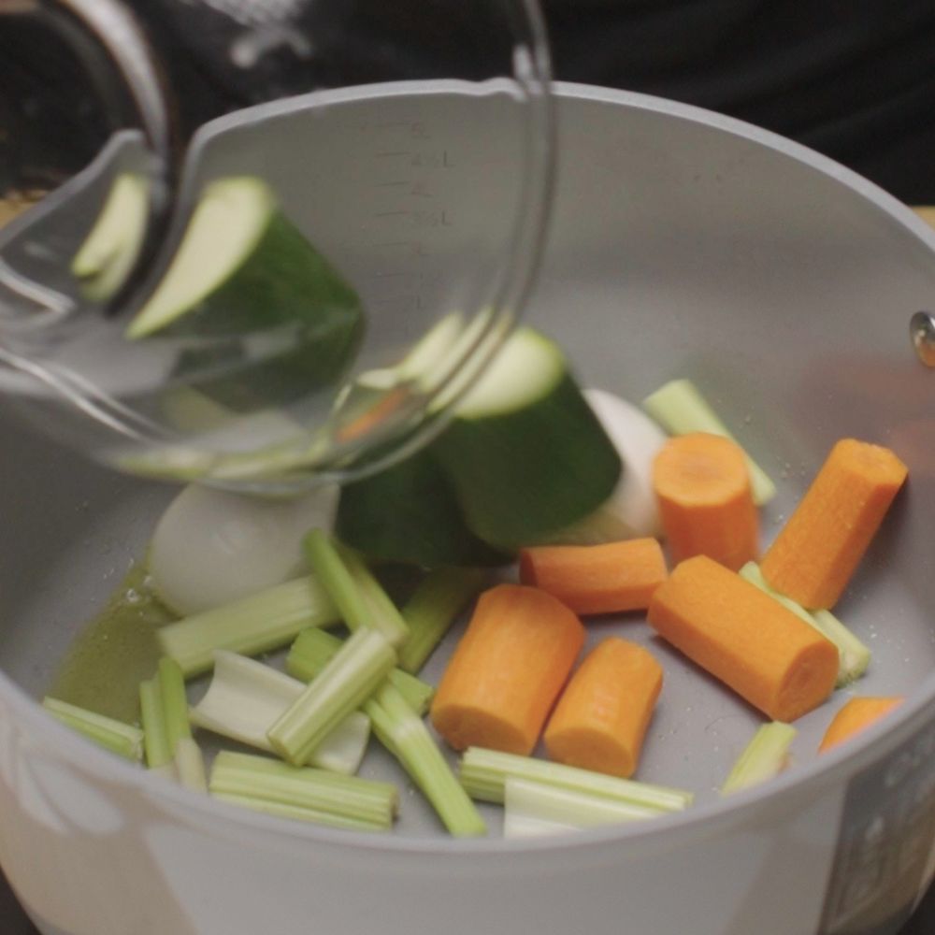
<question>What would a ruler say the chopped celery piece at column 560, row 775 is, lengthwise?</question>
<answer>Approx. 6.2 centimetres</answer>
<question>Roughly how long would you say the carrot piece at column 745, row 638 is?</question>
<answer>Approx. 5.6 centimetres</answer>
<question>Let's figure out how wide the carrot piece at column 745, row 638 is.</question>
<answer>Approx. 2.7 centimetres</answer>
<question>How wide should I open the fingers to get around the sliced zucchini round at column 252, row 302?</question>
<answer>Approx. 5.2 centimetres</answer>
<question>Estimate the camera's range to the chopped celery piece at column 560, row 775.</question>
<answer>Approx. 57.5 centimetres</answer>
